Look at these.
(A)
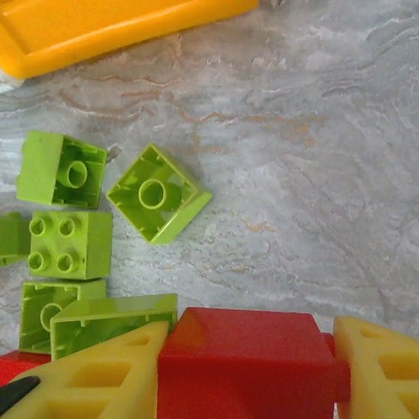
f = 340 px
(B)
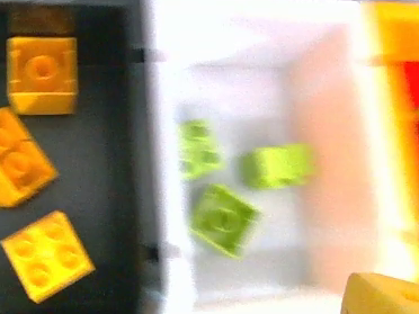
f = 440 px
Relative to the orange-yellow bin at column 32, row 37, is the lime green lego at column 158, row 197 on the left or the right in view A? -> right
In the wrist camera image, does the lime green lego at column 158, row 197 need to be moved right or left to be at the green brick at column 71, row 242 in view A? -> left
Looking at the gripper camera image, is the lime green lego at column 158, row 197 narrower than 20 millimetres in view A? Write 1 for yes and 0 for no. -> 0
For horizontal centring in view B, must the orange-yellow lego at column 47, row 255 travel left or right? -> right
